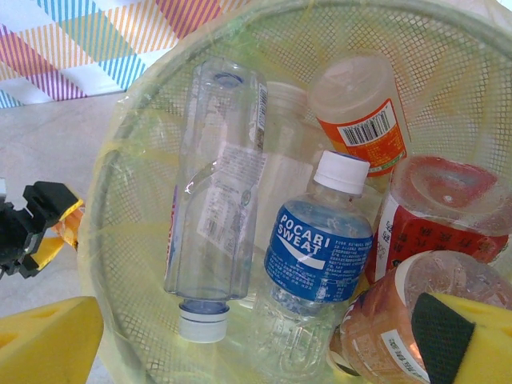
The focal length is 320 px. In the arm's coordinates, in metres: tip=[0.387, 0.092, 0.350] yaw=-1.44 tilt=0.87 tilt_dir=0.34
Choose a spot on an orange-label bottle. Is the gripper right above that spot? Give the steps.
Orange-label bottle: pixel (359, 104)
Spot straight below the gripper: (301, 316)
Offset right in the picture ≈ 0.050 m
Offset up in the picture ≈ 0.129 m
Picture right, in the arm's axes = (cos(yaw), sin(yaw)) = (cos(-1.44), sin(-1.44)) = (0.130, -0.991)
Picture up, in the arm's axes = (-sin(yaw), cos(yaw)) = (0.991, 0.130)
Move = offset right * picture right + offset up * picture up = 0.050 * (0.130, -0.991) + 0.129 * (0.991, 0.130) = (0.134, -0.033) m
Goal = tip + move = (0.387, 0.092) + (0.134, -0.033) = (0.521, 0.059) m
Distance to move = sqrt(0.134^2 + (-0.033)^2) = 0.138 m
Lined up (within 0.02 m)? 0.138 >= 0.02, so no
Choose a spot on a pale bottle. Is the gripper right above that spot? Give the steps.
Pale bottle: pixel (392, 316)
Spot straight below the gripper: (301, 316)
Offset right in the picture ≈ 0.045 m
Offset up in the picture ≈ -0.001 m
Picture right, in the arm's axes = (cos(yaw), sin(yaw)) = (cos(-1.44), sin(-1.44)) = (0.130, -0.991)
Picture up, in the arm's axes = (-sin(yaw), cos(yaw)) = (0.991, 0.130)
Move = offset right * picture right + offset up * picture up = 0.045 * (0.130, -0.991) + (-0.001) * (0.991, 0.130) = (0.005, -0.045) m
Goal = tip + move = (0.387, 0.092) + (0.005, -0.045) = (0.392, 0.047) m
Distance to move = sqrt(0.005^2 + (-0.045)^2) = 0.045 m
Lined up (within 0.02 m)? 0.045 >= 0.02, so no
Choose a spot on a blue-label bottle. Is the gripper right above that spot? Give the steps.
Blue-label bottle: pixel (317, 252)
Spot straight below the gripper: (301, 316)
Offset right in the picture ≈ 0.014 m
Offset up in the picture ≈ 0.036 m
Picture right, in the arm's axes = (cos(yaw), sin(yaw)) = (cos(-1.44), sin(-1.44)) = (0.130, -0.991)
Picture up, in the arm's axes = (-sin(yaw), cos(yaw)) = (0.991, 0.130)
Move = offset right * picture right + offset up * picture up = 0.014 * (0.130, -0.991) + 0.036 * (0.991, 0.130) = (0.037, -0.009) m
Goal = tip + move = (0.387, 0.092) + (0.037, -0.009) = (0.424, 0.083) m
Distance to move = sqrt(0.037^2 + (-0.009)^2) = 0.038 m
Lined up (within 0.02 m)? 0.038 >= 0.02, so no
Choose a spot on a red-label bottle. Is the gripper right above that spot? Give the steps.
Red-label bottle: pixel (444, 208)
Spot straight below the gripper: (301, 316)
Offset right in the picture ≈ 0.084 m
Offset up in the picture ≈ 0.053 m
Picture right, in the arm's axes = (cos(yaw), sin(yaw)) = (cos(-1.44), sin(-1.44)) = (0.130, -0.991)
Picture up, in the arm's axes = (-sin(yaw), cos(yaw)) = (0.991, 0.130)
Move = offset right * picture right + offset up * picture up = 0.084 * (0.130, -0.991) + 0.053 * (0.991, 0.130) = (0.063, -0.076) m
Goal = tip + move = (0.387, 0.092) + (0.063, -0.076) = (0.450, 0.016) m
Distance to move = sqrt(0.063^2 + (-0.076)^2) = 0.099 m
Lined up (within 0.02 m)? 0.099 >= 0.02, so no
